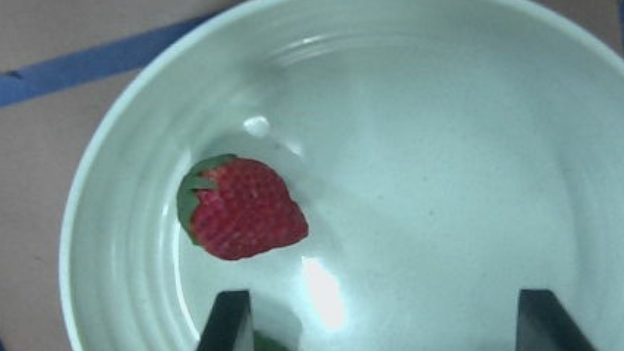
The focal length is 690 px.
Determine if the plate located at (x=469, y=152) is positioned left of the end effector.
No
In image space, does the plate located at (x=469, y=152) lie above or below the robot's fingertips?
Above
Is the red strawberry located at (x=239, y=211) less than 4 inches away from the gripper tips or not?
Yes
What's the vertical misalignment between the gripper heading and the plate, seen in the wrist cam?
Up: 1.1 inches
